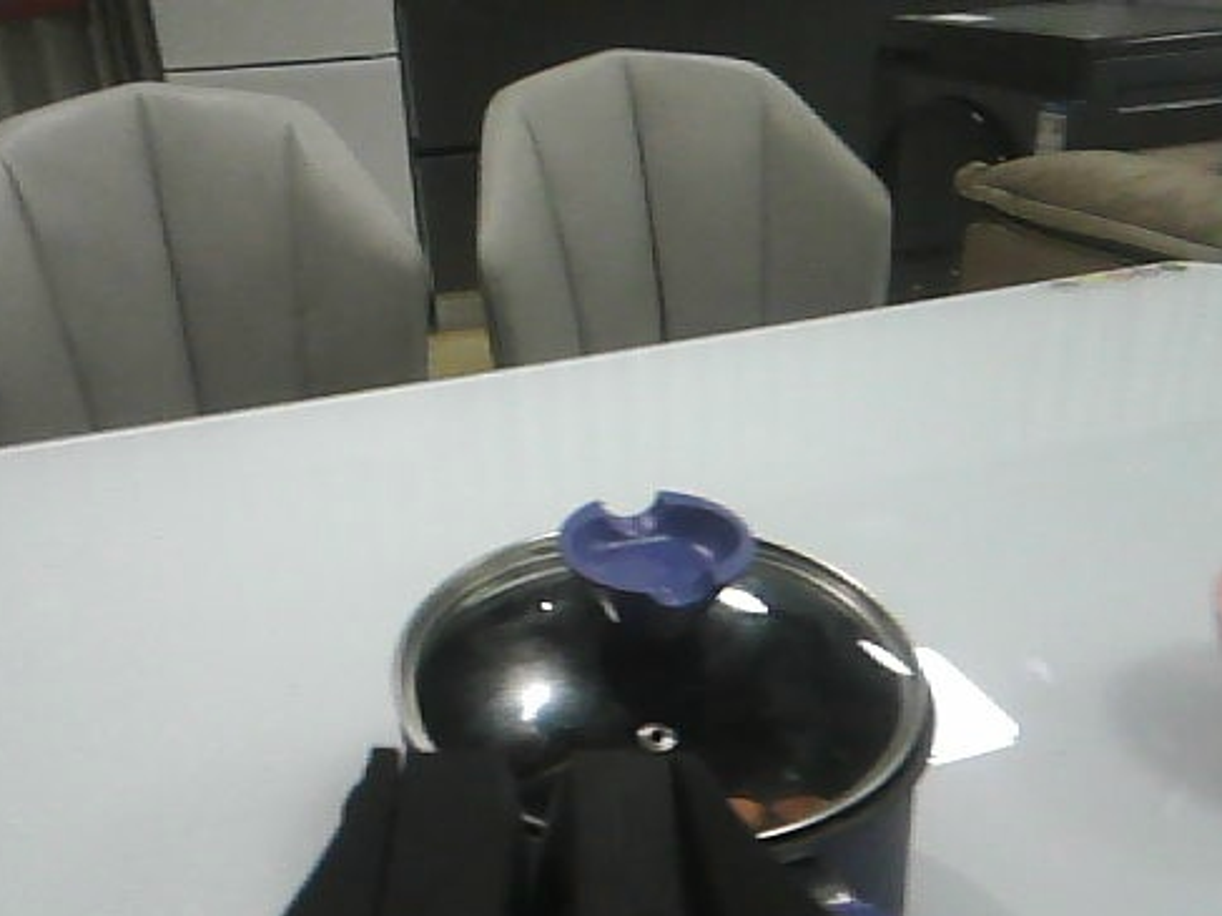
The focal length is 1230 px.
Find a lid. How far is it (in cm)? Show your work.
Position in the image: (731, 676)
Opposite edges: (420, 608), (928, 701)
Apparent span = sqrt((928 - 420)^2 + (701 - 608)^2) = 516 px
Real span: about 17.2 cm
Distance from the camera = focal length * real span / apparent span = 1230 * 17.2 / 516 = 41.0 cm
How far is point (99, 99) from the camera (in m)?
1.284
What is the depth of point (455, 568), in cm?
66.3
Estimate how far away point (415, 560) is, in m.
0.672
